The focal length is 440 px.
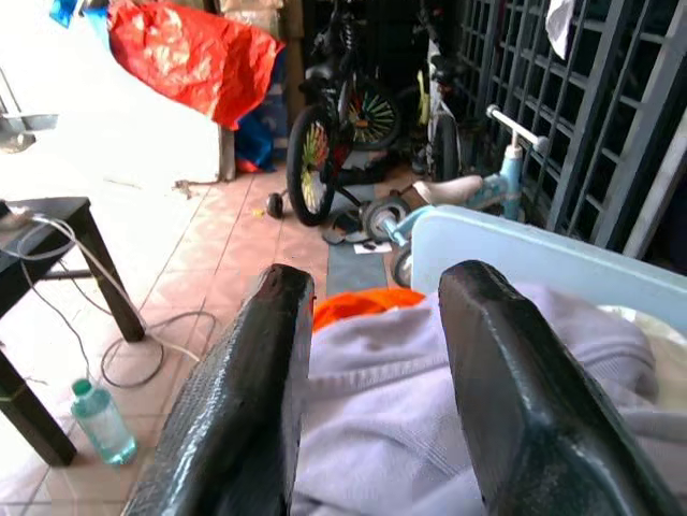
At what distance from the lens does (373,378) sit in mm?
204

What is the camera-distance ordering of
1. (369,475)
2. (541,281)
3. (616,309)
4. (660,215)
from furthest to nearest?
(660,215) > (541,281) > (616,309) > (369,475)

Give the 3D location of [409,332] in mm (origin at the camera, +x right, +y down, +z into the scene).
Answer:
(37, 46, 246)

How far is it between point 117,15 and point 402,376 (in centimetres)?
203.1

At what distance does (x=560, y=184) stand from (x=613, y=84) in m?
0.257

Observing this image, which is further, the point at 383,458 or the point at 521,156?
the point at 521,156

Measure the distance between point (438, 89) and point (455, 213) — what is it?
4.069ft

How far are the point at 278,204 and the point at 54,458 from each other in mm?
957

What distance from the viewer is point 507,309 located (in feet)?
0.240

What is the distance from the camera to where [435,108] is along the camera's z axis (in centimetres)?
155.4

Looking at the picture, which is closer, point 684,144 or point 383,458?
point 383,458

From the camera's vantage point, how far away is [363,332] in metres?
0.241

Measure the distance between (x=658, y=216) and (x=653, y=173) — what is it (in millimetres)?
105

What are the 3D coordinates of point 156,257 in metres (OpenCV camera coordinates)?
(-0.606, 0.018, 1.401)

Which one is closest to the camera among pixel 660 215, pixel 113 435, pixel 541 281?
pixel 541 281

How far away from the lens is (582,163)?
43.44 inches

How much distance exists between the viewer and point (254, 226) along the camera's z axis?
1.523 meters

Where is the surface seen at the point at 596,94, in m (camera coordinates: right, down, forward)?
(0.595, -0.372, 1.019)

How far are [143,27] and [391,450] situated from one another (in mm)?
2007

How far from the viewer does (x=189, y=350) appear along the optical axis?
108.1 cm

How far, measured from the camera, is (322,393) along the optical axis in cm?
20.3

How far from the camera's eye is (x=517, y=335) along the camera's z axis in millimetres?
66

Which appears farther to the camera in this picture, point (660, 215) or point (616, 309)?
point (660, 215)
